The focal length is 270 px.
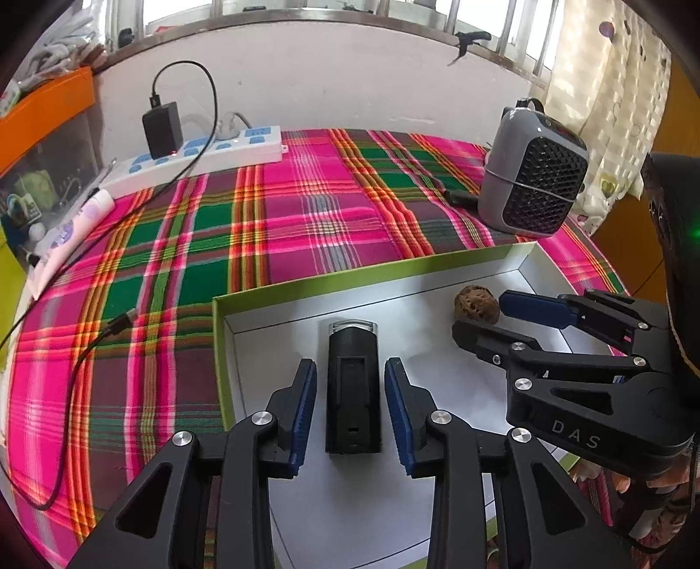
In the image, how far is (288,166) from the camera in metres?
0.278

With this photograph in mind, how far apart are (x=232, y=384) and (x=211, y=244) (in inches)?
4.97

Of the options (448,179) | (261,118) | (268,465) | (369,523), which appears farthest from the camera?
(261,118)

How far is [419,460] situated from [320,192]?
240mm

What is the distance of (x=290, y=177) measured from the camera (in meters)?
0.260

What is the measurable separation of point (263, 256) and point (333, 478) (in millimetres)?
151

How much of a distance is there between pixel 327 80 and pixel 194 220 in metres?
0.349

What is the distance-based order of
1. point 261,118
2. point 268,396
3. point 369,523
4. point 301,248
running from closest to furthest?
1. point 369,523
2. point 268,396
3. point 301,248
4. point 261,118

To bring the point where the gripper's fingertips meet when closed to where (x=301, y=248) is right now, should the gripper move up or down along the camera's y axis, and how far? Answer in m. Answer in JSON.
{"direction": "up", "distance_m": 0.071}

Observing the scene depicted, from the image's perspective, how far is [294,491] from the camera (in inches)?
3.99

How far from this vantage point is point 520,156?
0.173 metres

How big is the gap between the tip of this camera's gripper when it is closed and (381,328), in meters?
0.040

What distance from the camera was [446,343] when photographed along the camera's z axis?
159 millimetres

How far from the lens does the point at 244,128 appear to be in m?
0.319

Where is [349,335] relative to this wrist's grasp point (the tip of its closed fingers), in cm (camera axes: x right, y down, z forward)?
(0.0, -1.6, 0.0)

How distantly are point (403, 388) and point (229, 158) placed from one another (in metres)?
0.300

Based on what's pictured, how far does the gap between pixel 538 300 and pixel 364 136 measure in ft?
1.143

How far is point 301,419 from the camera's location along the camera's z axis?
0.080m

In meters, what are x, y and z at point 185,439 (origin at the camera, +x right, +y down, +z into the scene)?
(-0.048, 0.042, 0.061)

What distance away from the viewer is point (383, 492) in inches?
4.14

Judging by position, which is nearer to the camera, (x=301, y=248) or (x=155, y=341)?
(x=155, y=341)

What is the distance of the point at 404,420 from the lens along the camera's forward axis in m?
0.078

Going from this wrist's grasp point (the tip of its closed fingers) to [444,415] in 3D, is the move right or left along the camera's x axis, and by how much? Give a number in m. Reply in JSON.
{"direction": "right", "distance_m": 0.031}

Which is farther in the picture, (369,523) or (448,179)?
(448,179)

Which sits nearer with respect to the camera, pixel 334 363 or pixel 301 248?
pixel 334 363

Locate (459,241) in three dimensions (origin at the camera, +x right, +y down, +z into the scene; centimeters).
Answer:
(10.0, -5.0, 22.6)

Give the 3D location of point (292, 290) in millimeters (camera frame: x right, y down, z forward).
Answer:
(-30, -3, 139)
